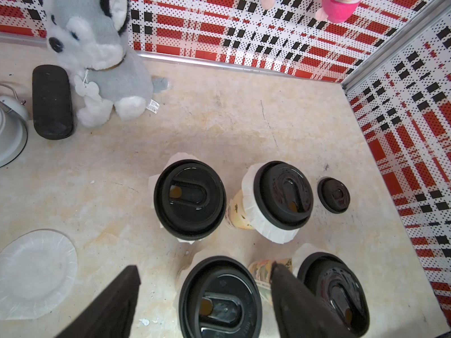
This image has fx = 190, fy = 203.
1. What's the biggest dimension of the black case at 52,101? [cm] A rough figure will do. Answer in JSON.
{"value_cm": 16}
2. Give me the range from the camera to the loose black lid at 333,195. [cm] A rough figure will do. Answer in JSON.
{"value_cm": 48}
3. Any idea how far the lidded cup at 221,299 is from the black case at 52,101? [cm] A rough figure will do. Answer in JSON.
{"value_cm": 43}
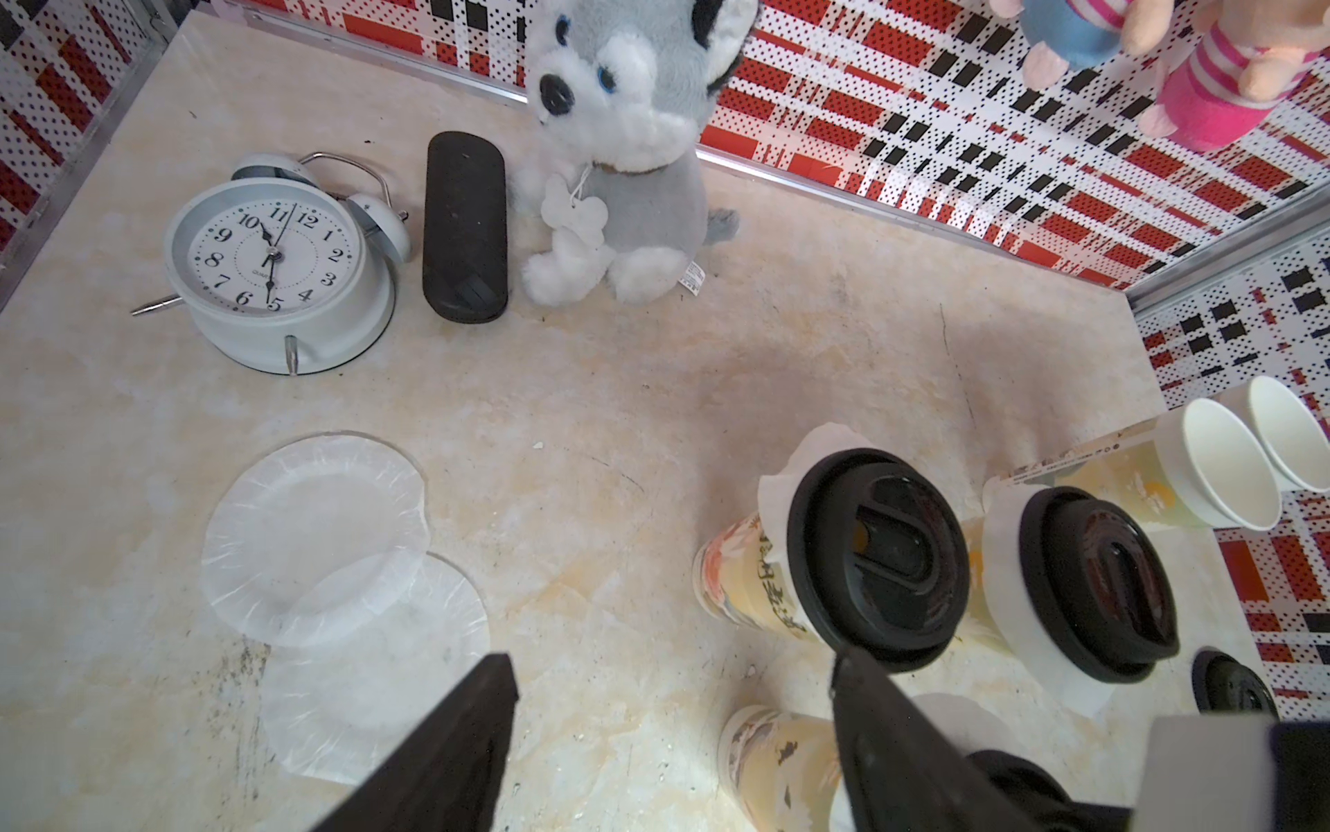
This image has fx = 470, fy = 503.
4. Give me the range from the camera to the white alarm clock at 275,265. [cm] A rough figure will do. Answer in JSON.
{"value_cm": 30}
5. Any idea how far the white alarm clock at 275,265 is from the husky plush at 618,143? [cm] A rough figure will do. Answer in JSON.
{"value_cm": 23}
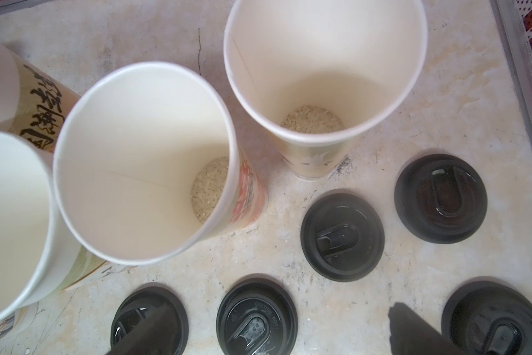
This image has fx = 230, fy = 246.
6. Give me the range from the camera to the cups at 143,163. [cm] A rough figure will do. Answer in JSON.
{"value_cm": 16}
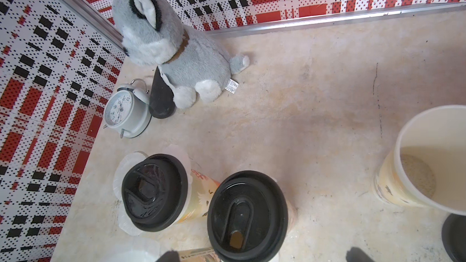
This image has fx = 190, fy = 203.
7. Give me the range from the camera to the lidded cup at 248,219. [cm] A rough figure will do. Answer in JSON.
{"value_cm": 18}
